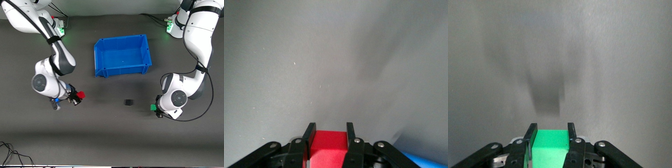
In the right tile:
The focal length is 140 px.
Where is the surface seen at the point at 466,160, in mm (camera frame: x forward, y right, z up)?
(94, -66, -52)

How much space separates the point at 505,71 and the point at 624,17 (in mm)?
178

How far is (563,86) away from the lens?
0.652 feet

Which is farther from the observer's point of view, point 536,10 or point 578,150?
point 536,10

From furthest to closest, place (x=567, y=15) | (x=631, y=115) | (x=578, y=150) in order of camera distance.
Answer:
(x=631, y=115), (x=567, y=15), (x=578, y=150)

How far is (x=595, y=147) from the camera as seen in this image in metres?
0.110

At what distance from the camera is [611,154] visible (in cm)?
9.7

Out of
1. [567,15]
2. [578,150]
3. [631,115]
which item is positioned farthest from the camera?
[631,115]

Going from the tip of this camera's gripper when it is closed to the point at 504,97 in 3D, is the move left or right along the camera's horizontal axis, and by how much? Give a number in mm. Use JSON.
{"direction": "left", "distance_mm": 77}

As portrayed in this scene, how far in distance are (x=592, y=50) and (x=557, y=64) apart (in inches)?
2.04

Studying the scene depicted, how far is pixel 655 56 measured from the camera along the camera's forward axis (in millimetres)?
180

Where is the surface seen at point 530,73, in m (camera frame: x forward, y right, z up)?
(0.198, -0.044, 0.017)

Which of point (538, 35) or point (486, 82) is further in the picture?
point (486, 82)

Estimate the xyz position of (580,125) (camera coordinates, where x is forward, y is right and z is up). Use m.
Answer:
(0.210, 0.031, -0.061)

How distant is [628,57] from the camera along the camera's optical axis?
0.601 feet

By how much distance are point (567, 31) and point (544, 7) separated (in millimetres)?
43

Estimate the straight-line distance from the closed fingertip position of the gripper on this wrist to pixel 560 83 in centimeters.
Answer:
7.5

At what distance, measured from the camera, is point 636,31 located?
17.5 centimetres

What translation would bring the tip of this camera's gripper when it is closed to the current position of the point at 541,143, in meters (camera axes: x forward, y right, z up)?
(-0.035, -0.009, 0.007)

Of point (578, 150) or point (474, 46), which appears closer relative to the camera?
point (578, 150)

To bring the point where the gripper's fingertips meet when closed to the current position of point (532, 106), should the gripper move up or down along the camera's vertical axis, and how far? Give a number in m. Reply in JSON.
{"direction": "up", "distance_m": 0.030}

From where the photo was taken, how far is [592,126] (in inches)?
8.22

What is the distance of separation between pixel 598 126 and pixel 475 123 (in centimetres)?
20.1

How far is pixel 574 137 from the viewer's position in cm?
12.5

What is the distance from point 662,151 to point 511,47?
0.904ft

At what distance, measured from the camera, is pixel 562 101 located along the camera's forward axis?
0.204 metres

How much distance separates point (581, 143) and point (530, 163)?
0.110 metres
